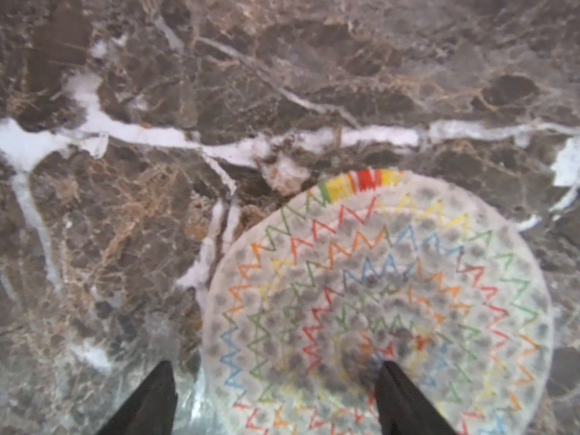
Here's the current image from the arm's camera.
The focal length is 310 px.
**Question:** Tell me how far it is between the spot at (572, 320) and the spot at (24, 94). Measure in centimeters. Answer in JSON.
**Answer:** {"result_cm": 18.7}

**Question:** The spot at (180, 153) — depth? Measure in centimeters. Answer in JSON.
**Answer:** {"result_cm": 9.5}

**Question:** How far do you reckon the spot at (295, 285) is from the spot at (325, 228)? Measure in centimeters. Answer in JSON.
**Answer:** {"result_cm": 1.9}

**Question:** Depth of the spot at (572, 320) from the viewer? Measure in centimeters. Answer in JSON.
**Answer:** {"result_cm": 10.6}

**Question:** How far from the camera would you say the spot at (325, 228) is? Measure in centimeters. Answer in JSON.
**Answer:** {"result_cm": 9.3}

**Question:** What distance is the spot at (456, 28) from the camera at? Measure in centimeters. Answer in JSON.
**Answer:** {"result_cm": 9.3}

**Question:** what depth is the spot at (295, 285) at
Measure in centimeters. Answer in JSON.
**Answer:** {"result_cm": 9.6}

